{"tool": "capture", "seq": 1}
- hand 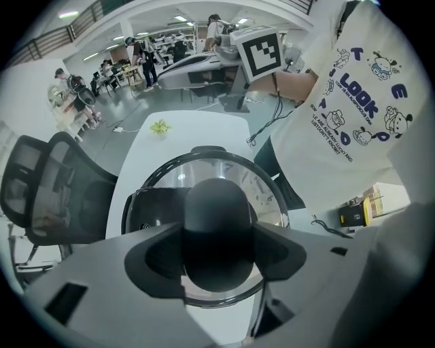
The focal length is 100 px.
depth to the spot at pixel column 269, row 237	2.9 inches
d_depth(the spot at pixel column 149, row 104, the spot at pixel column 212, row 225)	76.0 inches
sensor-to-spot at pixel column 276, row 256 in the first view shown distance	2.5 inches
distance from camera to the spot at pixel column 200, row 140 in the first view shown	18.5 inches
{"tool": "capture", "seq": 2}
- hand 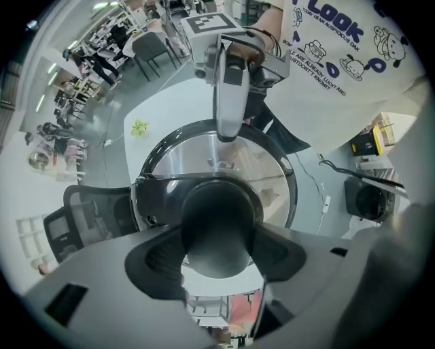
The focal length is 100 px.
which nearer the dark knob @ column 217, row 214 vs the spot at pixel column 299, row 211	The dark knob @ column 217, row 214
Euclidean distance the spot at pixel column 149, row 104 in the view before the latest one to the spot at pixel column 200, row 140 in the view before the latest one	106.6 inches
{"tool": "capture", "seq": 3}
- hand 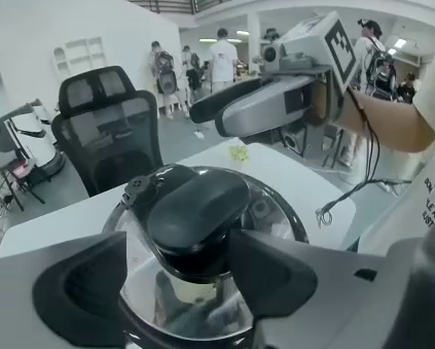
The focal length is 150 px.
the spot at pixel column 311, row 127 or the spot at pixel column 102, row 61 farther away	The spot at pixel column 102, row 61
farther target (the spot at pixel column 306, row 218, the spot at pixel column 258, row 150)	The spot at pixel column 258, row 150
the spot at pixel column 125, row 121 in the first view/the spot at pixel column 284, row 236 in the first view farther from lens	The spot at pixel column 125, row 121 in the first view
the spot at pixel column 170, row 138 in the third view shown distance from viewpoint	108.3 inches
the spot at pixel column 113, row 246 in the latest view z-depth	2.5 inches
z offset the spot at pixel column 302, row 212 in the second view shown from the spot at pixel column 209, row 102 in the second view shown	22.3 inches
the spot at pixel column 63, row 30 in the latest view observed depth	49.2 inches
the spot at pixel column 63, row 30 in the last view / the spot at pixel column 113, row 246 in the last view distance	160.0 inches
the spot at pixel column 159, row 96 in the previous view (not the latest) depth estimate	17.0 inches
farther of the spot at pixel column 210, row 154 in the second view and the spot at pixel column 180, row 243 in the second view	The spot at pixel column 210, row 154 in the second view
